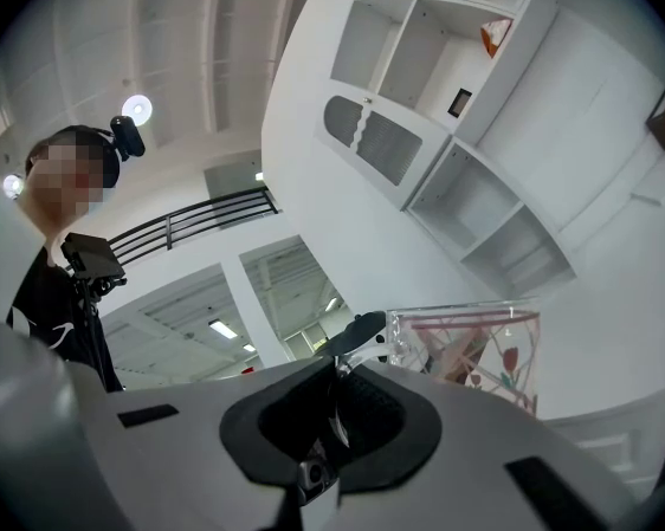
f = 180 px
Q1. How far is the point at (343, 271) from me, looking through this camera?
Options: 2.6 m | 1.7 m
A1. 1.7 m

Q2. What distance is the point at (256, 190) from the camera at?
Options: 1.6 m | 2.7 m
A2. 2.7 m

Q3. Estimate, in the real 3D scene, the distance from the point at (360, 140) to the point at (343, 271).
Options: 2.6 m | 1.2 m
A3. 1.2 m

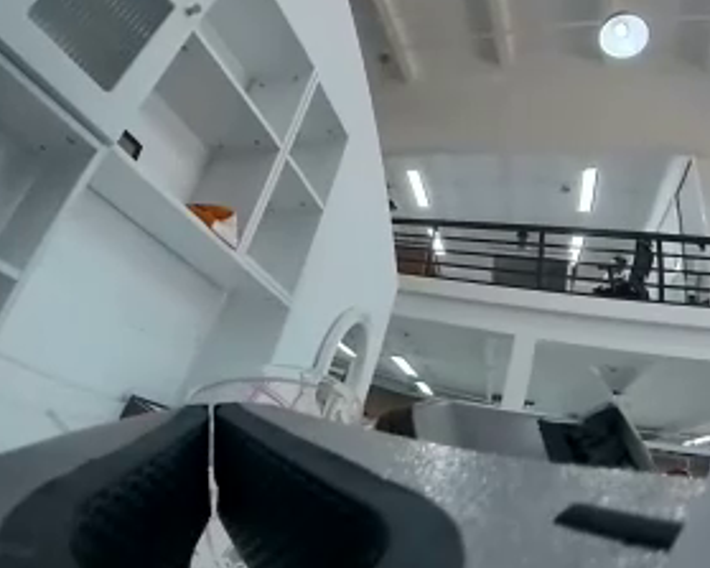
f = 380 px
Q4. How far is the point at (395, 360) from me, looking through this camera?
Options: 6.0 m | 20.5 m | 9.0 m | 13.6 m
A4. 6.0 m

Q5. What distance is the point at (57, 77) from the camera at?
Options: 0.4 m | 0.7 m | 0.2 m
A5. 0.4 m

Q6. Estimate, in the real 3D scene, the distance from the point at (395, 360) to the point at (248, 452).
Options: 27.4 m | 6.0 m | 12.9 m | 58.3 m
A6. 6.0 m

